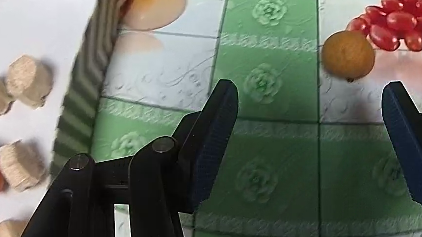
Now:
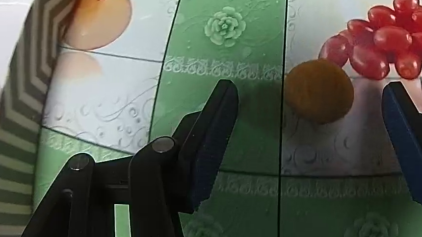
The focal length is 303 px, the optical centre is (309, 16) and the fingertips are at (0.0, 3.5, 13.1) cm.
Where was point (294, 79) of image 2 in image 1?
[327, 49]
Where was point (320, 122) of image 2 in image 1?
[348, 81]
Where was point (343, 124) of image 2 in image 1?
[367, 82]
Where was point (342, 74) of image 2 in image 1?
[364, 45]
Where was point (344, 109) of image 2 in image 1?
[367, 71]
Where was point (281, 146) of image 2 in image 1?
[319, 100]
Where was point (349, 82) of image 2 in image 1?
[370, 50]
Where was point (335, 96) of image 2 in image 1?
[359, 61]
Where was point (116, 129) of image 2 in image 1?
[177, 92]
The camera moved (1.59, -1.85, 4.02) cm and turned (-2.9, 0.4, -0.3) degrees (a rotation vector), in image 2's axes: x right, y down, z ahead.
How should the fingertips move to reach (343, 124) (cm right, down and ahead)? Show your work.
Match in image 1: (367, 82)
Lens distortion: small
Without the rotation = (367, 82) rotated by (2.9, -0.4, 0.3) degrees = (364, 66)
Disparity in y = 66 - 124 = -58 px
Pixels from centre = 66 - 16 = 50 px
Depth = (focal length * move down - pixels from centre * move ahead) / disparity = (303 * (-1.85) - 50 * 4.02) / (-58) = (-560.55 - 201) / (-58) = -761.55 / (-58) = 13.1 cm
Right of the camera ≈ 1.6 cm
Down from the camera ≈ 4.9 cm
Offset = (right, down, depth) - fingertips = (1.6, 4.9, 13.1) - (0.0, 3.5, 13.1) = (1.6, 1.4, 0.0) cm
Is that point where the fingertips would close? maybe
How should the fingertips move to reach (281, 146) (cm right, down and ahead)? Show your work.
Match in image 1: (319, 100)
Lens distortion: too large to triangulate
Estimated depth ≈ 12.0 cm
Right of the camera ≈ -1.2 cm
Down from the camera ≈ 5.5 cm
Offset = (right, down, depth) - fingertips = (-1.2, 5.5, 12.0) - (0.0, 3.5, 13.1) = (-1.2, 2.0, -1.1) cm
Is that point where the fingertips would close? maybe
